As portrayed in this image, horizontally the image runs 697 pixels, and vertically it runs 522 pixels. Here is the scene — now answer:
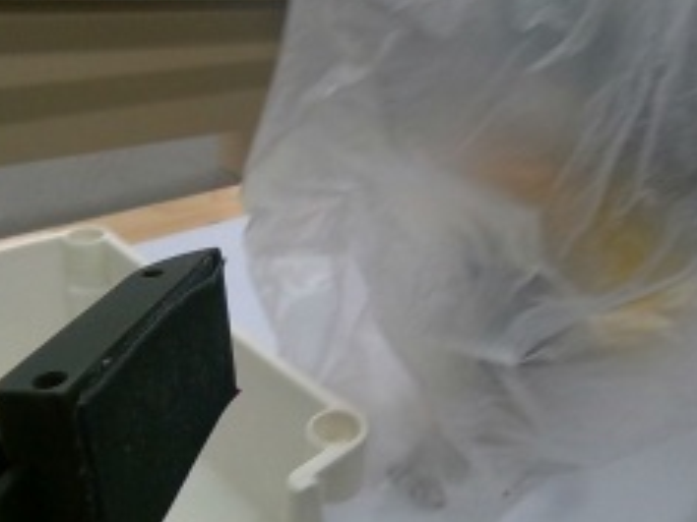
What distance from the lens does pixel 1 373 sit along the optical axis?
0.312 meters

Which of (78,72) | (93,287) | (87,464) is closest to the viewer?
(87,464)

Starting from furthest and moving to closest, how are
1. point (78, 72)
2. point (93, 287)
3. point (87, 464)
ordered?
point (78, 72) → point (93, 287) → point (87, 464)

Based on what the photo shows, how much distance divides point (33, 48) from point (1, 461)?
157.7 centimetres

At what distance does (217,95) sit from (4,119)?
49.4 cm

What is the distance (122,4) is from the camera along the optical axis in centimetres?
152.1

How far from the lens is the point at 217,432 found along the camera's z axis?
278 millimetres

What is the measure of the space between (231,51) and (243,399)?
5.281 feet

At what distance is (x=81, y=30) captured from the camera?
1.490 meters

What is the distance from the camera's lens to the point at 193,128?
5.736 feet

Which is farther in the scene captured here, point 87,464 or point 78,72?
point 78,72

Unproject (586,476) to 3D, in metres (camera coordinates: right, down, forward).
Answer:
(0.112, 0.102, 0.287)

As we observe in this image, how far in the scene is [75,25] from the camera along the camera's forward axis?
147.7 centimetres

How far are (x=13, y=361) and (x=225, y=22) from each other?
1.523m

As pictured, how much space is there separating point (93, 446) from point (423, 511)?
228mm

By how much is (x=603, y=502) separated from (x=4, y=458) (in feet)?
0.877

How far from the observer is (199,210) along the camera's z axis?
57.7cm

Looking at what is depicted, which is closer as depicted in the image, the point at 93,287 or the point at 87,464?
the point at 87,464

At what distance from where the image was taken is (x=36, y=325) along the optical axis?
12.47 inches

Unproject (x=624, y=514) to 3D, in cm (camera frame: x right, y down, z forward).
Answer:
(12.2, 11.3, 26.8)

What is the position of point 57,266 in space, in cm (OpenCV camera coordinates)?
(-13.1, 0.3, 31.6)

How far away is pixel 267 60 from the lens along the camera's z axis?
180.2 centimetres
